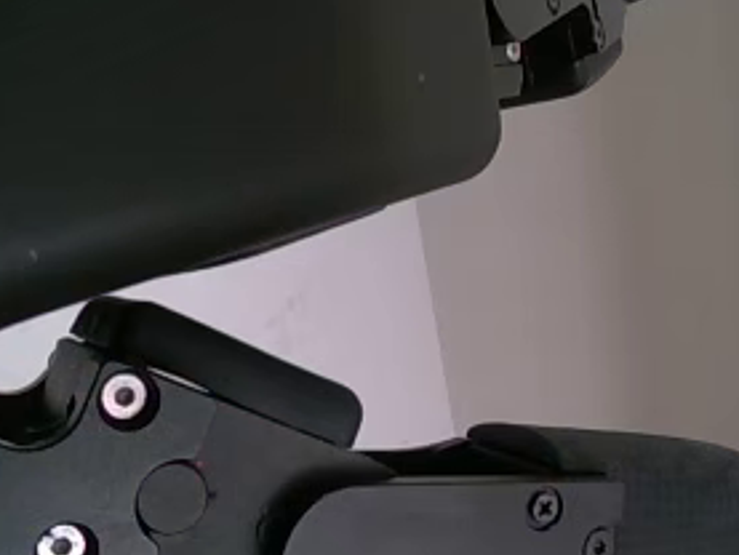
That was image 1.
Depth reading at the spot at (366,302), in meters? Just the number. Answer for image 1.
0.524
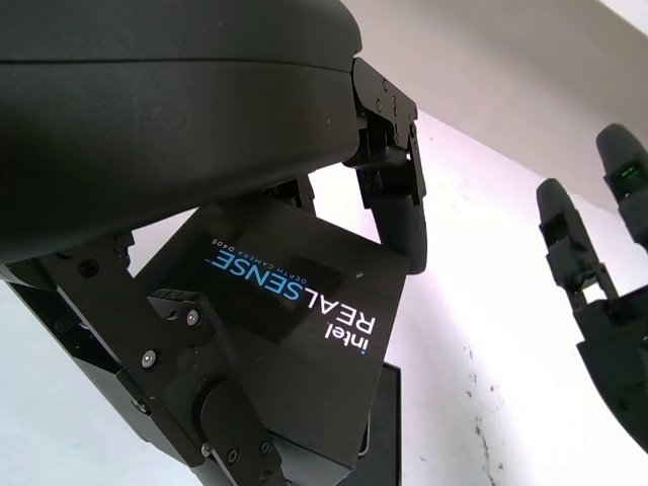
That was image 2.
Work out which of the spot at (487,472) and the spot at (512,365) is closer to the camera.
spot at (487,472)
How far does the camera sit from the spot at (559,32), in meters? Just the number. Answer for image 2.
0.466
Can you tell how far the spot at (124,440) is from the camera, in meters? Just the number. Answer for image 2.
0.210
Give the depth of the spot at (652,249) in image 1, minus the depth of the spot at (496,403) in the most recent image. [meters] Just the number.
0.192
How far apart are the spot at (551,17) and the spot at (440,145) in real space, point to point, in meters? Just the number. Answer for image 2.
0.189
